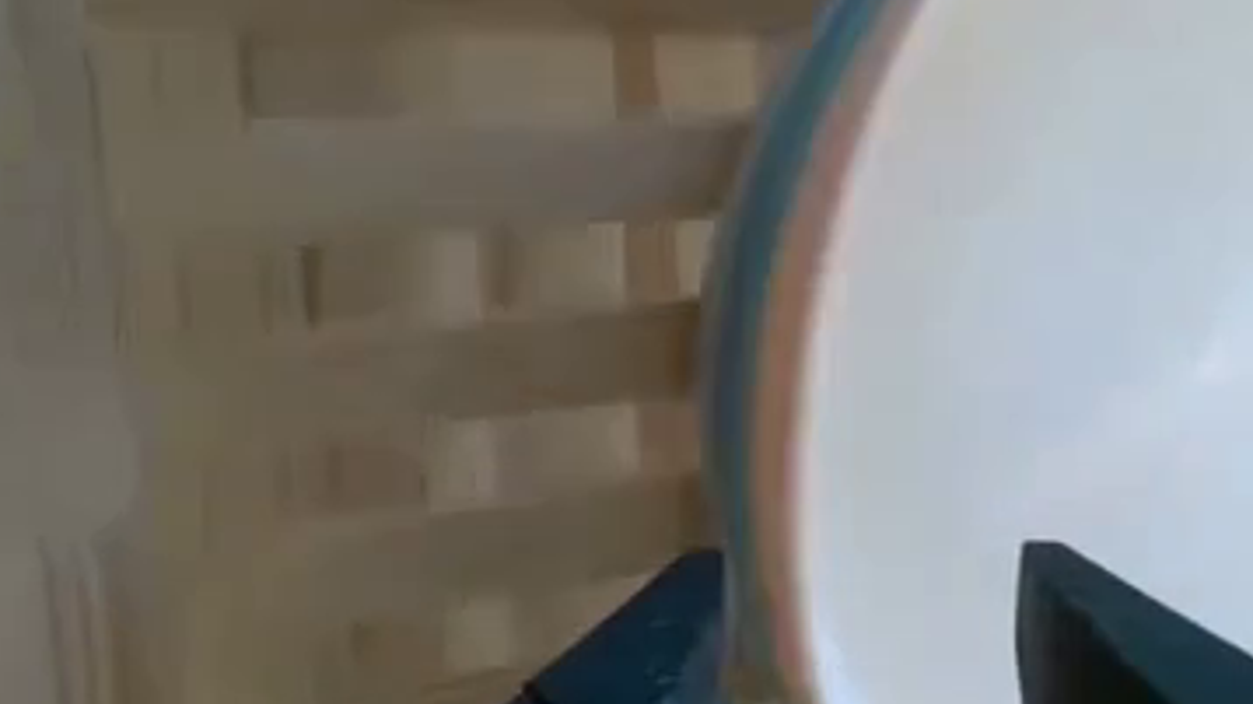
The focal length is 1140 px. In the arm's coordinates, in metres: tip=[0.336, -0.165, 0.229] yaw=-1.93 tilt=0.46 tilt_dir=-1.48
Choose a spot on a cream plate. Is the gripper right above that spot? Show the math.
Cream plate: at (1212, 295)
Where the gripper would land: (777, 526)
Error right in the picture: about 0.088 m
Error up in the picture: about 0.022 m
Picture right, in the arm's axes = (cos(yaw), sin(yaw)) = (cos(-1.93), sin(-1.93)) = (-0.352, -0.936)
Picture up, in the arm's axes = (-sin(yaw), cos(yaw)) = (0.936, -0.352)
Move = error right * picture right + error up * picture up = 0.088 * (-0.352, -0.936) + 0.022 * (0.936, -0.352) = (-0.010, -0.090) m
New position = tip + move = (0.336, -0.165) + (-0.010, -0.090) = (0.326, -0.255) m
Distance to move = sqrt((-0.010)^2 + (-0.090)^2) = 0.091 m
Lined up (within 0.02 m)? 0.091 >= 0.02, so no
